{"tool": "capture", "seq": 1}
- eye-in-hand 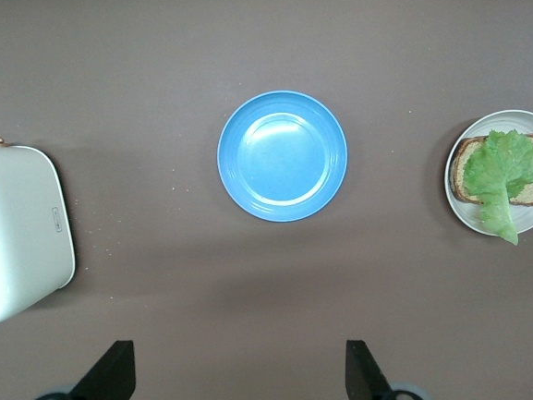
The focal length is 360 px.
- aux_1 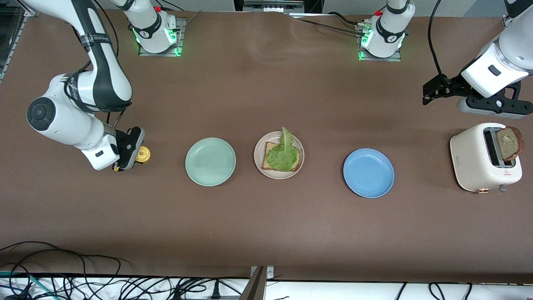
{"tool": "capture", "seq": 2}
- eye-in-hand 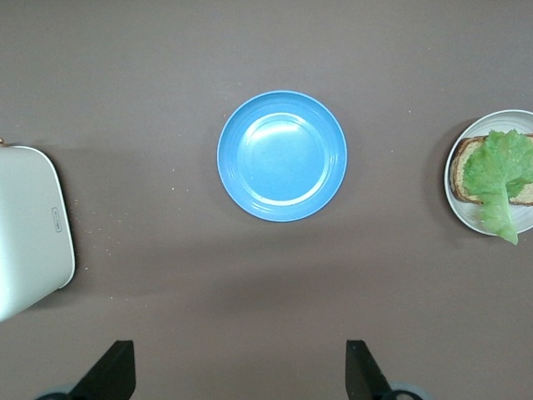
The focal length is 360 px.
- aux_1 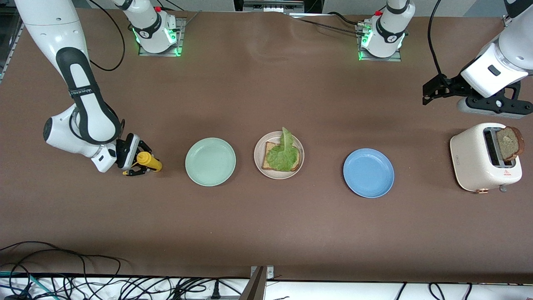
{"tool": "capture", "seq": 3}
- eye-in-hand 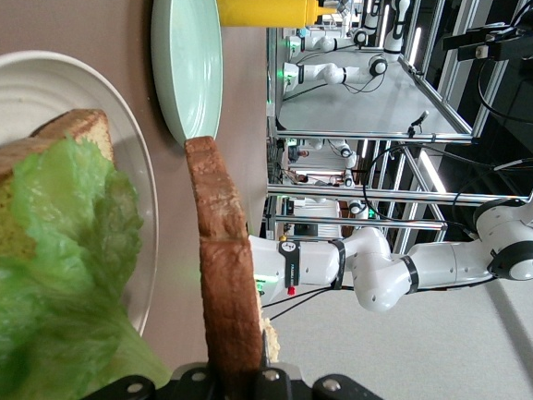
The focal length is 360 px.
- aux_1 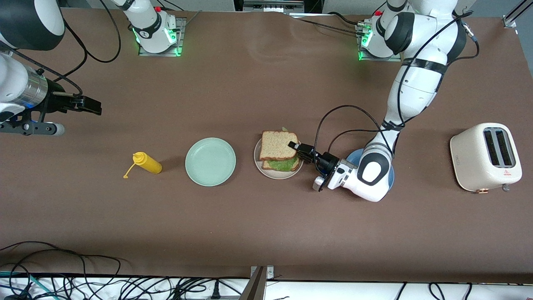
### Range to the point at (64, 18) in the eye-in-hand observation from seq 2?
53.9 centimeters

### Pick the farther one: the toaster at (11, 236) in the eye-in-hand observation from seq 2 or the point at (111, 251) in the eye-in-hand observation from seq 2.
the point at (111, 251) in the eye-in-hand observation from seq 2

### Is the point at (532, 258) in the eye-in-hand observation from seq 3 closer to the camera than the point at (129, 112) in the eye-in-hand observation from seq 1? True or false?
false

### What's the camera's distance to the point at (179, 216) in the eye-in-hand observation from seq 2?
58.0 centimeters

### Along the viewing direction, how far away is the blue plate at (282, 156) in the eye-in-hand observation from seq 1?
56.7 centimeters

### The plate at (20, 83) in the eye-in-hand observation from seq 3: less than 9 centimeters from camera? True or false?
false

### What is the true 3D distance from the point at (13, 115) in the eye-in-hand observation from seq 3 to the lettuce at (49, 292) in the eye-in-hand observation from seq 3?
8.7 centimeters

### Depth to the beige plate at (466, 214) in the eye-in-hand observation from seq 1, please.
58.0 centimeters

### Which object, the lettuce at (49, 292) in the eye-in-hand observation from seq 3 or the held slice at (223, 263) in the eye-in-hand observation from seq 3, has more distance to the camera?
the lettuce

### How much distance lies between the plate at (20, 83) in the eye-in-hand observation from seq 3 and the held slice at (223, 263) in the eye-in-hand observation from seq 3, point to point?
13.4 centimeters

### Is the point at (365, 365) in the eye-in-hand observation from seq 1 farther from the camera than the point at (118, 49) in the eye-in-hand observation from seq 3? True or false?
false

